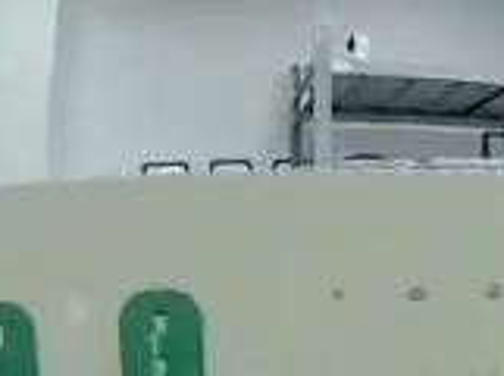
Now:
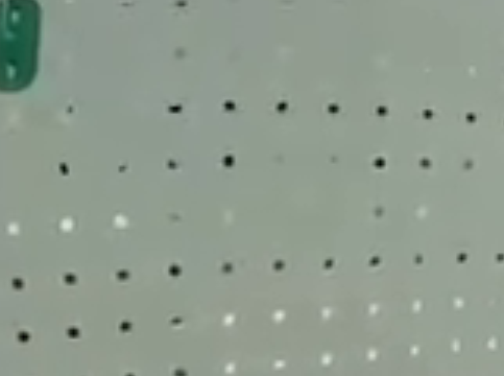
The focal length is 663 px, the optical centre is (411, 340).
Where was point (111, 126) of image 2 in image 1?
out of view
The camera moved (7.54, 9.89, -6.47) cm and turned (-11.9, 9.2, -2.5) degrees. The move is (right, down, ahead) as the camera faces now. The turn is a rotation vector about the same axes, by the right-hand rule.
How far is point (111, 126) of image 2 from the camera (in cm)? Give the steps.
Match in image 1: out of view, so can't triangulate
Estimated depth: about 26.6 cm
